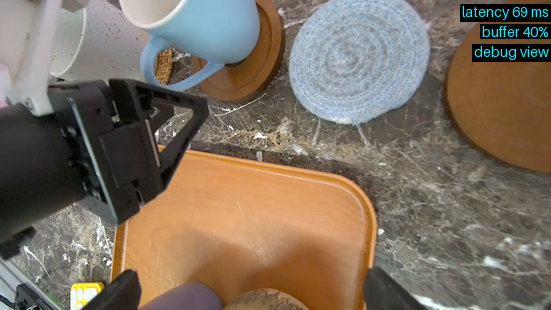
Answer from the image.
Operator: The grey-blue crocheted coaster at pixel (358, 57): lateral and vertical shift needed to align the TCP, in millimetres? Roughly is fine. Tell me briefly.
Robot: Approximately 90 mm to the right and 63 mm up.
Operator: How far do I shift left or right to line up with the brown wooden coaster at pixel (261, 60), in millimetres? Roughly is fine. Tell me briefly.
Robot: Estimate: 10 mm to the right.
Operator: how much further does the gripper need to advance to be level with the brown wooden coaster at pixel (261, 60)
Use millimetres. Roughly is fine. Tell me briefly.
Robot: 185 mm forward.
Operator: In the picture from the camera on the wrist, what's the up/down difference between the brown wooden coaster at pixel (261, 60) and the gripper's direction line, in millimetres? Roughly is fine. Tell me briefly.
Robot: Around 55 mm up, I think.
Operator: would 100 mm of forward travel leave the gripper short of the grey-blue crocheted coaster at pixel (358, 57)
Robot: Yes.
